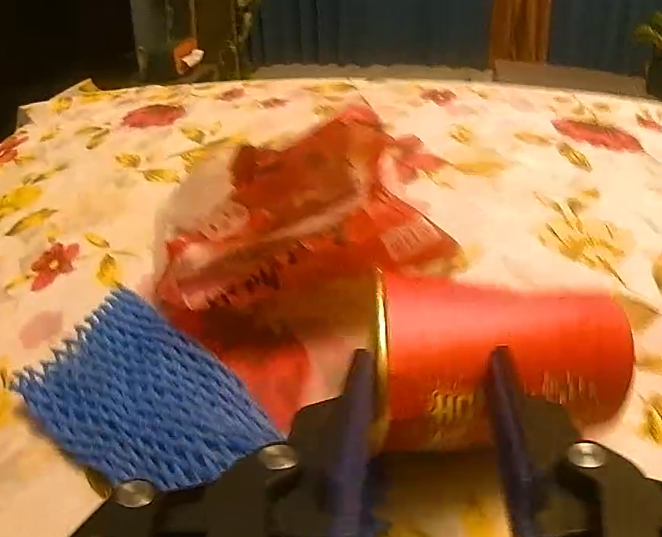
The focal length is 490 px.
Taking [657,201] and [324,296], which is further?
[657,201]

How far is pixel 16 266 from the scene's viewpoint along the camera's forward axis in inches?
10.91

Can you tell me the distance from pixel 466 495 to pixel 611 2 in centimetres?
329.0

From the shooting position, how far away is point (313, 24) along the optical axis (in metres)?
2.933

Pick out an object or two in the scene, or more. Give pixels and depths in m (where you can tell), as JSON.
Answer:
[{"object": "blue foam net", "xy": [142, 402]}, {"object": "red paper cup", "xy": [512, 343], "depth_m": 0.128}]

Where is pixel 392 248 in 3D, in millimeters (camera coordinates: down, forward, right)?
(-8, 196, 25)

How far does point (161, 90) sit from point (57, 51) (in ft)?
3.707

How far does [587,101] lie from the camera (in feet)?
1.433

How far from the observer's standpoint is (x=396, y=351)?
122 mm

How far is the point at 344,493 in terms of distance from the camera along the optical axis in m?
0.075

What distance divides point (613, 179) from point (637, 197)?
2.7 centimetres

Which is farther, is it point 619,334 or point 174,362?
point 174,362

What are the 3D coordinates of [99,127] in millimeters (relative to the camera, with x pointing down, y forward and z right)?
(-141, 458, -250)

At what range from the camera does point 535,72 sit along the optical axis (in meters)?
1.585

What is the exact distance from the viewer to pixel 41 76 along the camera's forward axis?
48.81 inches

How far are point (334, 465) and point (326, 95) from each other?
1.423 feet

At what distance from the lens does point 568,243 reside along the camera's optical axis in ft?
0.825
